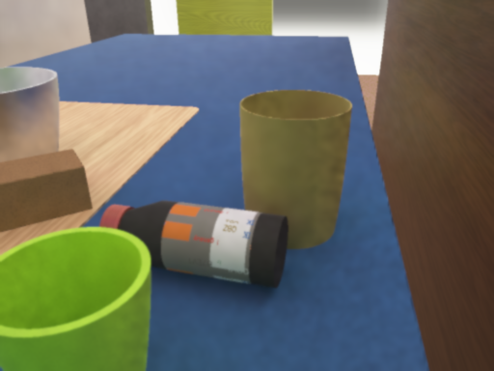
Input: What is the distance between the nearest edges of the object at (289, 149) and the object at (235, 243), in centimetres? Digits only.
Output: 1.1
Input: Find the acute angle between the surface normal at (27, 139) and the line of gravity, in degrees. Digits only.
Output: 79
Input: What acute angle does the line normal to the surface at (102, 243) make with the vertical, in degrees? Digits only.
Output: 85
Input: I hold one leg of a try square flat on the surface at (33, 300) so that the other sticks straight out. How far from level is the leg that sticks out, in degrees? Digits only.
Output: 8
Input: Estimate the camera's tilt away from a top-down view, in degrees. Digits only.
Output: 64
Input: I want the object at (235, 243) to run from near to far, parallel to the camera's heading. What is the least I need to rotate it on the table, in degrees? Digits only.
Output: 74
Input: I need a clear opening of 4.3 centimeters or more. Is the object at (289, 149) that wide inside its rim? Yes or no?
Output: Yes
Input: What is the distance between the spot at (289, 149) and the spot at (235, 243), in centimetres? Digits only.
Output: 6.8
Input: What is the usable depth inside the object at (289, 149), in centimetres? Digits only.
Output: 9.1
